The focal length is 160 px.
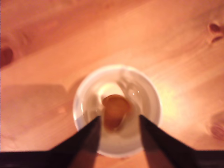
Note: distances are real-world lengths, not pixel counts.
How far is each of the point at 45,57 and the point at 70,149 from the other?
6.77 inches

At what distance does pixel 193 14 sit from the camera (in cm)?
22.8

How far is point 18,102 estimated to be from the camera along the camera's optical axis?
0.716ft

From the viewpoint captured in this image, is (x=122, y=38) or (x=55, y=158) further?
(x=122, y=38)

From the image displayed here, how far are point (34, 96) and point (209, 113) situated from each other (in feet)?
0.789

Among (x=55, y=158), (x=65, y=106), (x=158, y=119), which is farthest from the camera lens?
(x=65, y=106)

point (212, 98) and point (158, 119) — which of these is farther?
point (212, 98)

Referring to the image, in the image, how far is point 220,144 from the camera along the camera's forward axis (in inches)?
8.48

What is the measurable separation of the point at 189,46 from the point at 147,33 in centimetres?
6.2

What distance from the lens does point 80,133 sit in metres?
0.100

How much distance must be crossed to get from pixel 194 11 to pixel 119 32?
112 millimetres

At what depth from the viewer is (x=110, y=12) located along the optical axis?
0.746 ft

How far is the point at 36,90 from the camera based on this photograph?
21.9cm

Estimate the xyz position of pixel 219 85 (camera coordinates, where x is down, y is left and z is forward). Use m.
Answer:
(0.002, -0.149, 0.221)

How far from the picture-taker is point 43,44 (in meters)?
0.223

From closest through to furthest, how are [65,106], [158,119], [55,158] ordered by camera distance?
[55,158], [158,119], [65,106]

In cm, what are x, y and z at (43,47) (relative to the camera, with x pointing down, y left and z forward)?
(-5.1, 9.5, 22.3)

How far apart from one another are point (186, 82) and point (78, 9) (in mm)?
183

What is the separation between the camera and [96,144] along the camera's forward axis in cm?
11.6

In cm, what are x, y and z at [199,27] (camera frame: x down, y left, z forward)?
(-8.0, -12.4, 22.7)

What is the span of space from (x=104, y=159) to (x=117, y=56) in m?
0.142

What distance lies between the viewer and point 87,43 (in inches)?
8.82
